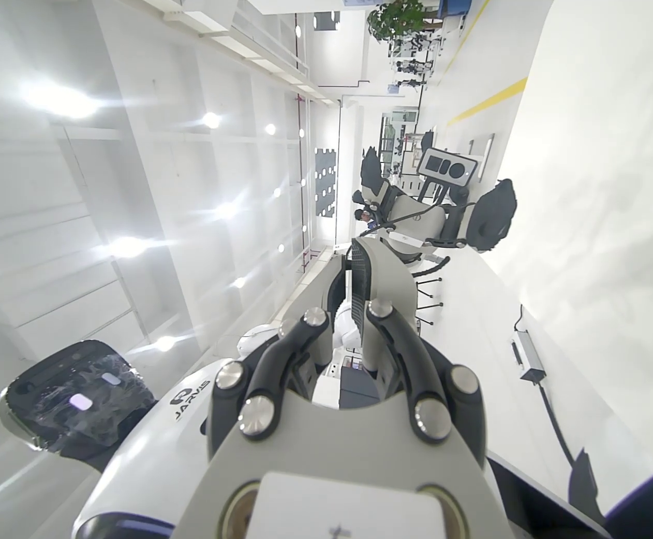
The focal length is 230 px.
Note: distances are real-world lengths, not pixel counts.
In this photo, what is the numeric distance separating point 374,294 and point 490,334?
2266mm

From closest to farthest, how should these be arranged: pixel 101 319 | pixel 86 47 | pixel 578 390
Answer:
pixel 578 390
pixel 86 47
pixel 101 319

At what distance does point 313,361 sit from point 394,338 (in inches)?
1.19

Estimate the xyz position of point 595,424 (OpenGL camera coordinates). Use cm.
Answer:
(110.0, -63.2, -88.6)

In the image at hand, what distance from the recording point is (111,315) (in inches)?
158.73

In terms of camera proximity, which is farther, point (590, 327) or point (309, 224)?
point (309, 224)

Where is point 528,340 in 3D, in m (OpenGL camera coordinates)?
(1.226, -0.427, -1.321)

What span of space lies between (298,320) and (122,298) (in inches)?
204.64

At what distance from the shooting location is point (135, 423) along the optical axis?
52.4 centimetres

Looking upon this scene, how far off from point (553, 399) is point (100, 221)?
207.96 inches

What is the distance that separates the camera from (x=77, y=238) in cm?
349.2

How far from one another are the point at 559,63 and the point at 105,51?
16.982 ft

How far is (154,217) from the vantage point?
4134 mm

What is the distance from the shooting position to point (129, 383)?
560mm

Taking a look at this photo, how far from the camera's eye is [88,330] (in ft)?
12.56

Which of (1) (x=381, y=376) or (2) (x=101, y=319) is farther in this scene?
(2) (x=101, y=319)

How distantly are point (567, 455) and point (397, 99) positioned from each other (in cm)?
757.4

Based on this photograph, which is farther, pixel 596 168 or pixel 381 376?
pixel 596 168

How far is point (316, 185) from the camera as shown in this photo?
767.5 centimetres

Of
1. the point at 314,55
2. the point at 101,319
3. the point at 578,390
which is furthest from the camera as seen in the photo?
the point at 314,55

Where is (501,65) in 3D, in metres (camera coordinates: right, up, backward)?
(1.799, 2.099, -2.061)

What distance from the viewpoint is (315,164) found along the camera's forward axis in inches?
293.41

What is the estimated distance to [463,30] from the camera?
11.191 feet
